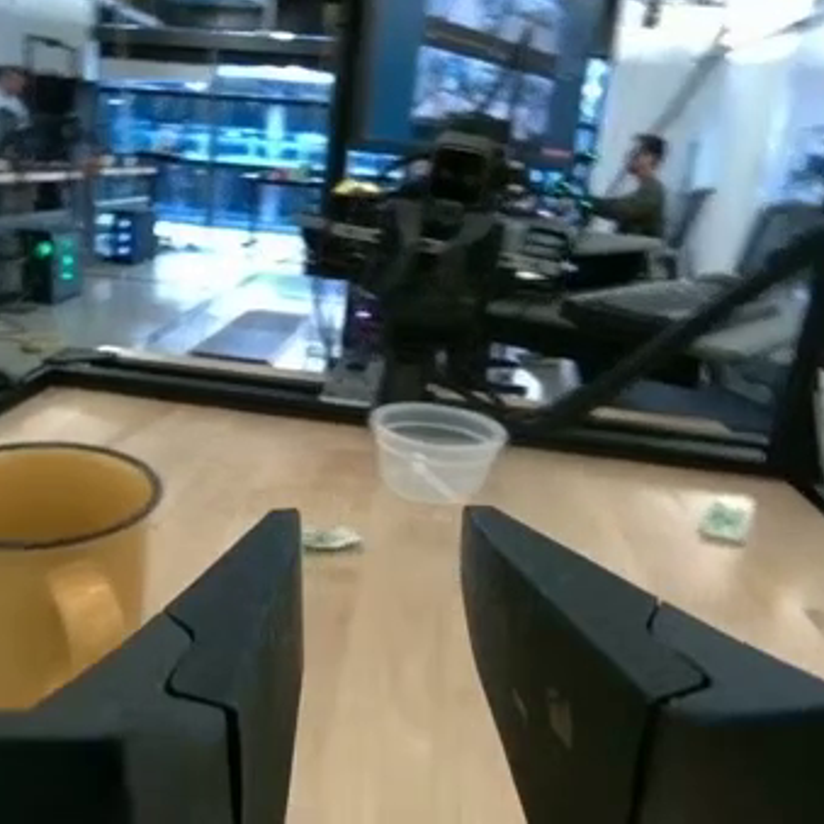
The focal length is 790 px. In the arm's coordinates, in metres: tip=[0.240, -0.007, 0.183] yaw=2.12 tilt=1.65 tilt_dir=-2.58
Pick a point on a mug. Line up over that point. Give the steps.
Mug: pixel (30, 511)
Going straight down, the gripper lands: below the picture
Error right in the picture ≈ -0.139 m
Error up in the picture ≈ 0.275 m
Picture right, in the arm's axes = (cos(yaw), sin(yaw)) = (cos(2.12), sin(2.12)) = (-0.522, 0.853)
Picture up, in the arm's axes = (-sin(yaw), cos(yaw)) = (-0.853, -0.522)
Move = error right × picture right + error up × picture up = -0.139 × (-0.522, 0.853) + 0.275 × (-0.853, -0.522) = (-0.162, -0.262) m
Goal = tip + move = (0.240, -0.007) + (-0.162, -0.262) = (0.078, -0.269) m
Distance to move = √((-0.162)² + (-0.262)²) = 0.308 m
Lined up to begin with (within 0.02 m)? 0.308 ≥ 0.02, so no
